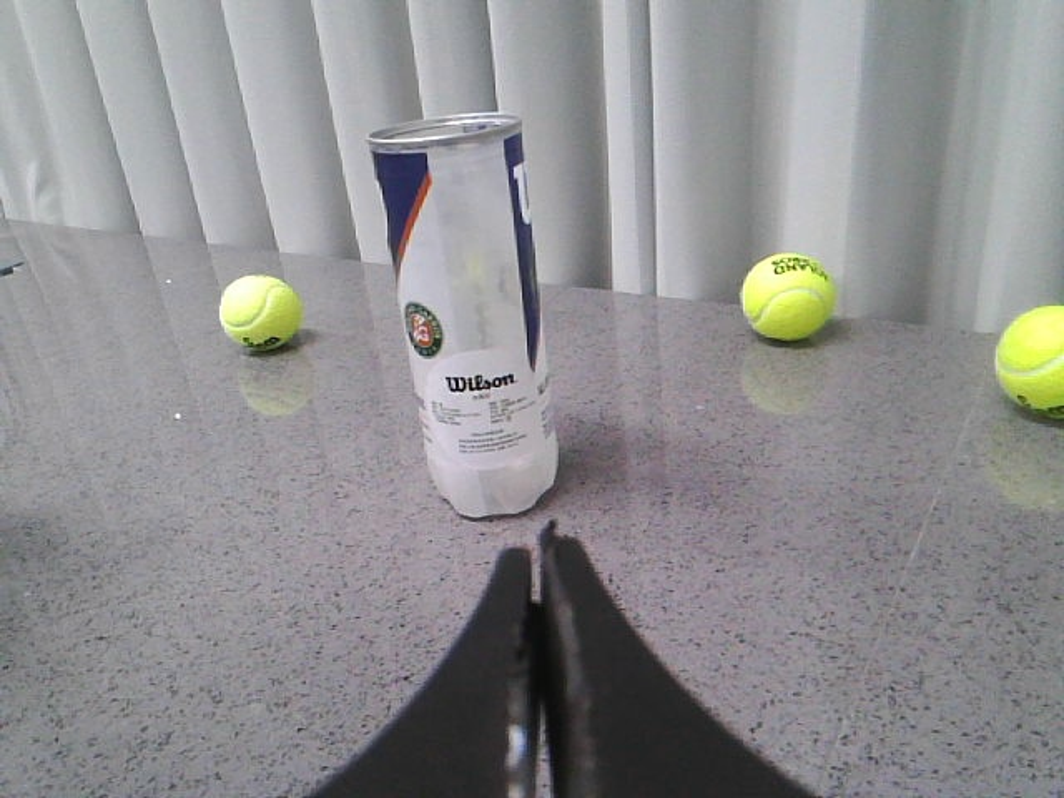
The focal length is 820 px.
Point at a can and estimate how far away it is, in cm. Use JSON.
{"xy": [453, 178], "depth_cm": 36.5}
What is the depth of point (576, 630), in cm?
8.8
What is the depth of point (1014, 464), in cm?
45.8
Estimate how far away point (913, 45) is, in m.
0.587
